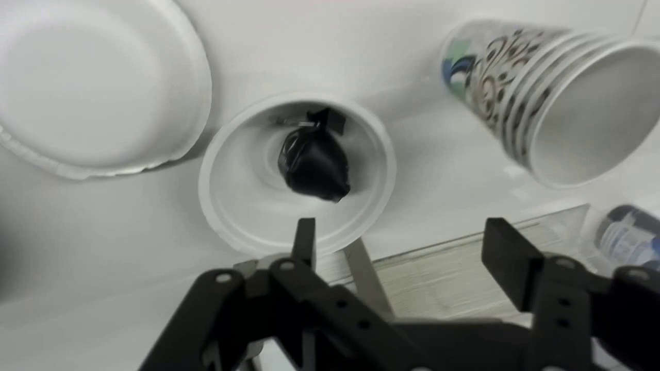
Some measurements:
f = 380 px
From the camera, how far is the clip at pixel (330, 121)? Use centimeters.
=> around 29.8 cm
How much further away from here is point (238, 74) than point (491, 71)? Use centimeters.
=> around 5.6 cm
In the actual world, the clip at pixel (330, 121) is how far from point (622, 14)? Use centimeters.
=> around 27.5 cm
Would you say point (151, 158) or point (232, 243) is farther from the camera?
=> point (232, 243)
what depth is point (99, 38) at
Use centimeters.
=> around 23.5 cm
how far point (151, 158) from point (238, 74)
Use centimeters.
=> around 8.9 cm
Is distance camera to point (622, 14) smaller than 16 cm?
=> no
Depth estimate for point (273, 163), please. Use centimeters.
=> around 32.7 cm
